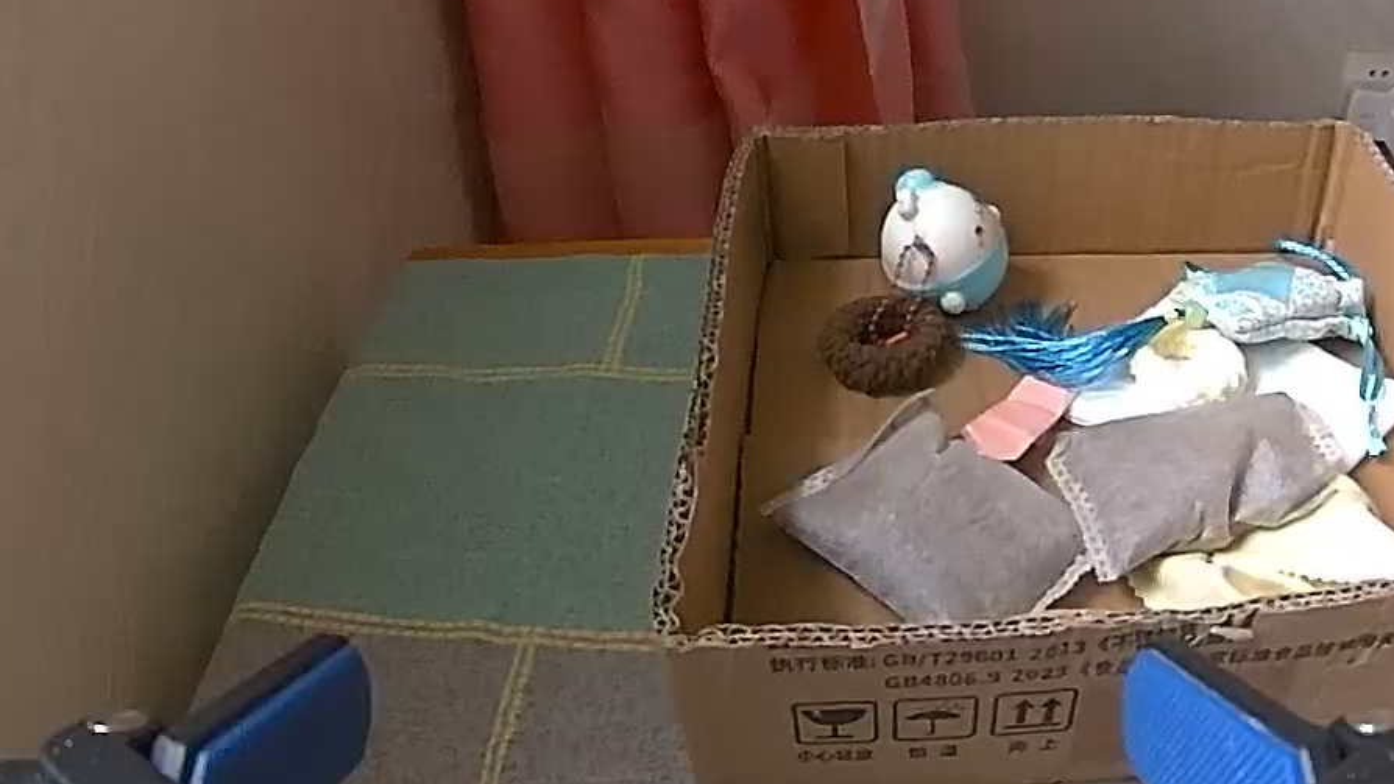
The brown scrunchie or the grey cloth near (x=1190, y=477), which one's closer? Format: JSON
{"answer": "grey cloth"}
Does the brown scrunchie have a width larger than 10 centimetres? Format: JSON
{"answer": false}
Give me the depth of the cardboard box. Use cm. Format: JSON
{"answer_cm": 26.5}
